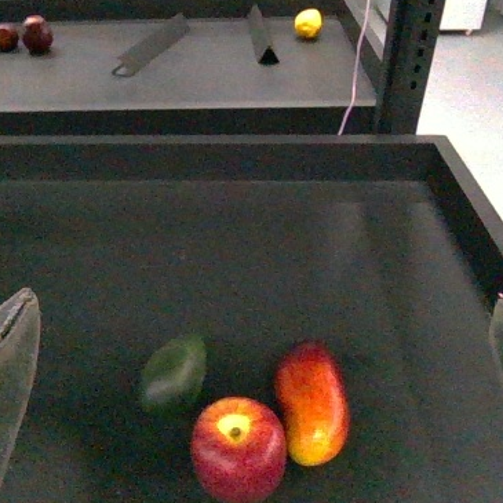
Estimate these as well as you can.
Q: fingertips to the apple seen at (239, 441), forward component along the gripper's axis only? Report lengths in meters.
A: 0.205
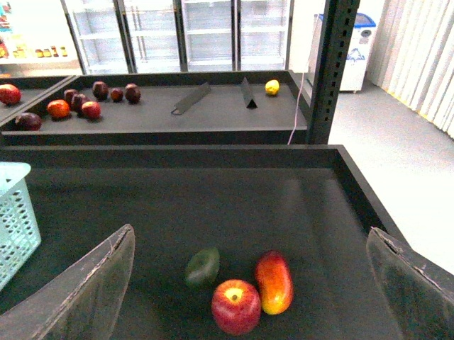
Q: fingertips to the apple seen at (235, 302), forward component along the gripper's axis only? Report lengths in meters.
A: 0.205
